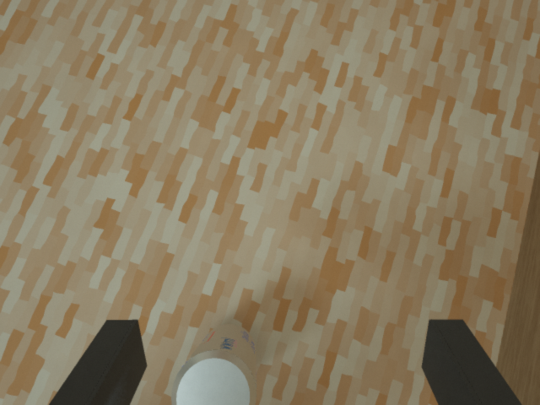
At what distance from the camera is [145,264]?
367mm

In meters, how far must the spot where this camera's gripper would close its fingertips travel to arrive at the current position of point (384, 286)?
0.26

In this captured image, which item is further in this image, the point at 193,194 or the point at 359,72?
the point at 359,72

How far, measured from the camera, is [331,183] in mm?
391

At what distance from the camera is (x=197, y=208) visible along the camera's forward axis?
38.0cm

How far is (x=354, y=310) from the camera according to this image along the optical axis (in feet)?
1.20

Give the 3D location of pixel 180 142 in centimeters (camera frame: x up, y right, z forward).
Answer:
(6.6, -9.7, 39.3)

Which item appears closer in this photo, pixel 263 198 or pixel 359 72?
pixel 263 198

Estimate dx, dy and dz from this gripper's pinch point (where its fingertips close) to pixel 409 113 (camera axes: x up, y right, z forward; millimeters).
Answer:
(156, 154, 271)

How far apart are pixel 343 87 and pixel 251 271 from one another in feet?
0.76

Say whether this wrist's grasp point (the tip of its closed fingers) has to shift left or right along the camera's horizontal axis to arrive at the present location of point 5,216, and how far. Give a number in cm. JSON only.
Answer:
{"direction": "left", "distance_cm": 27.6}

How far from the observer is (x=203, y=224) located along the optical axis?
0.38m

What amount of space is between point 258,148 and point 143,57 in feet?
0.56

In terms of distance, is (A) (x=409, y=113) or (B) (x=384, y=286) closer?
(B) (x=384, y=286)

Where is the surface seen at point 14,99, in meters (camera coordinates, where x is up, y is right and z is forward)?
(0.113, -0.279, 0.395)

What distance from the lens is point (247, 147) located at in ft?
1.30

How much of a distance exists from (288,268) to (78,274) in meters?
0.21

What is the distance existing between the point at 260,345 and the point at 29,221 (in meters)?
0.27

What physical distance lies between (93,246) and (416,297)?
1.098 feet

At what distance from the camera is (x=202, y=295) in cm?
36.3

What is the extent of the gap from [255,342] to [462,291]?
0.22 metres

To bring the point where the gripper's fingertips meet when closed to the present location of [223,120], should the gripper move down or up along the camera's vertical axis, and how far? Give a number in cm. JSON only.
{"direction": "up", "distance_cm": 14.6}

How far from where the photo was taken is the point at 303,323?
14.23 inches

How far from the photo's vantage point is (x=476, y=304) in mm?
372

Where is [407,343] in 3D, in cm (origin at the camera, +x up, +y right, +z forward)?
(-14.2, 13.8, 36.2)
